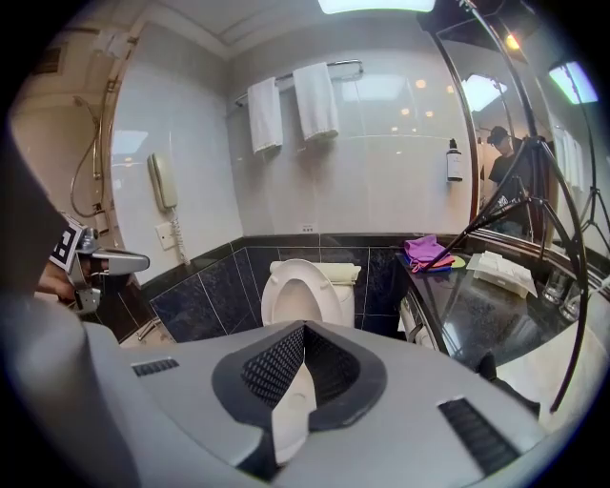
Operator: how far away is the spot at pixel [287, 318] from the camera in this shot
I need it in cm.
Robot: Somewhere near 61.0 centimetres.
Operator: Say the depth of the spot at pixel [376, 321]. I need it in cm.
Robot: Roughly 74.2 centimetres.
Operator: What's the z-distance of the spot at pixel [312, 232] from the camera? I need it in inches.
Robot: Around 26.8 inches.
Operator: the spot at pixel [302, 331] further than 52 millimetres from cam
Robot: Yes
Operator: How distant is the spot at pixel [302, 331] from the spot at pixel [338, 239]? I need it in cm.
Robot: About 58.1 centimetres apart.
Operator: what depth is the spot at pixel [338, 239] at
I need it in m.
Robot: 0.650 metres.
